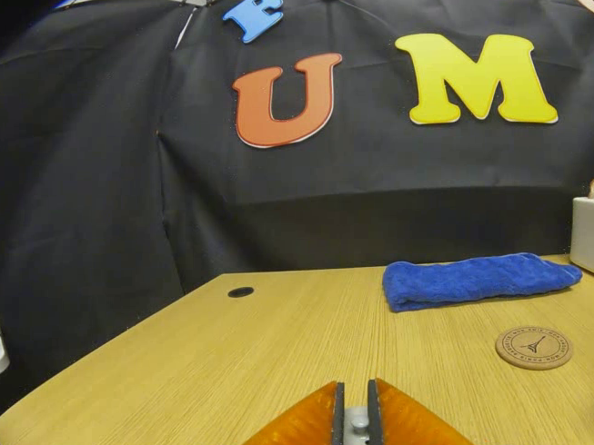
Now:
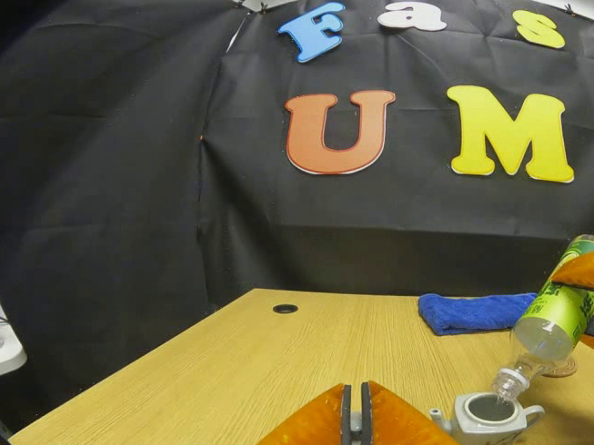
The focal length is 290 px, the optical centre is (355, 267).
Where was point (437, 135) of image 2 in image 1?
[390, 88]
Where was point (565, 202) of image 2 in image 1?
[551, 145]
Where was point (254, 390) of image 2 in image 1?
[172, 380]
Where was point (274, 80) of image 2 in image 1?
[221, 64]
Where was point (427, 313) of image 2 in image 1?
[387, 286]
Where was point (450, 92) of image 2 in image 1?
[399, 42]
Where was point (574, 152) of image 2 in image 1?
[553, 90]
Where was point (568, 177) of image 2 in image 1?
[551, 117]
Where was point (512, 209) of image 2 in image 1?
[488, 156]
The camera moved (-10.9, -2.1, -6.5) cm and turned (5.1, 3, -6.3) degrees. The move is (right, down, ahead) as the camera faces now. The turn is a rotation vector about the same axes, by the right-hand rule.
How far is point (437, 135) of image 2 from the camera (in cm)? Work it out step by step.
In image 1: (390, 88)
Lens distortion: too large to triangulate
Estimated depth ≈ 63.8 cm
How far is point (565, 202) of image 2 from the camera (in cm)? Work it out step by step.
In image 1: (551, 145)
Lens distortion: too large to triangulate
Estimated depth ≈ 58.9 cm
